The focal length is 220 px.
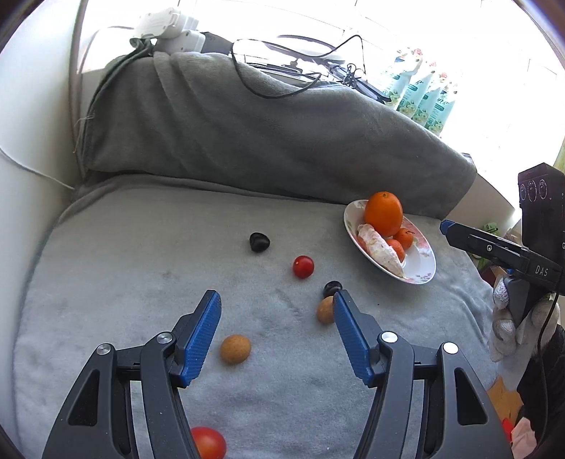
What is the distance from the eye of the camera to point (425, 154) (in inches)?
13.62

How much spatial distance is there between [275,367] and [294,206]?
0.243 m

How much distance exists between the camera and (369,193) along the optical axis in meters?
0.397

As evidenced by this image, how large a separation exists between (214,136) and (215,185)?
84mm

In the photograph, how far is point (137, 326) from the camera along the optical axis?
0.506 feet

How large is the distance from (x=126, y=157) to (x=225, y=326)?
264 millimetres

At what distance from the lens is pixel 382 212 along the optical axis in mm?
309

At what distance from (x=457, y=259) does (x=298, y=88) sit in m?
0.472

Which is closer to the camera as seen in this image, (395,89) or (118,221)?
(118,221)

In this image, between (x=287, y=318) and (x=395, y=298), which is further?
(x=395, y=298)

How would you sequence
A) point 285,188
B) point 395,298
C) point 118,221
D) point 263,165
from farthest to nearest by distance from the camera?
point 285,188 → point 263,165 → point 395,298 → point 118,221

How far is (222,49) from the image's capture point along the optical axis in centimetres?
22.5

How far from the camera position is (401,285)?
286 millimetres

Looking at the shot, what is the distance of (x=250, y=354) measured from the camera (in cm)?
17.2

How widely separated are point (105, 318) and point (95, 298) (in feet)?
0.086

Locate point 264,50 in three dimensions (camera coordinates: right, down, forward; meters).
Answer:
(-0.048, -0.521, 0.489)

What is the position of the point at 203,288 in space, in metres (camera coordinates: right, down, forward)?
(-0.080, 0.059, 0.207)

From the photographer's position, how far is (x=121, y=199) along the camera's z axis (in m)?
0.254

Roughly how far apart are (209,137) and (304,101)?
0.428ft

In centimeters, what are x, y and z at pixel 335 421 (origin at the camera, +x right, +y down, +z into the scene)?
(4.8, 16.8, 13.6)

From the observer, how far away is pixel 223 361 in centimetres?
16.0

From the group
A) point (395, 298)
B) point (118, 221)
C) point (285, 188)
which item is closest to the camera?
point (118, 221)

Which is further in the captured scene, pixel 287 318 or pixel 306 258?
pixel 306 258
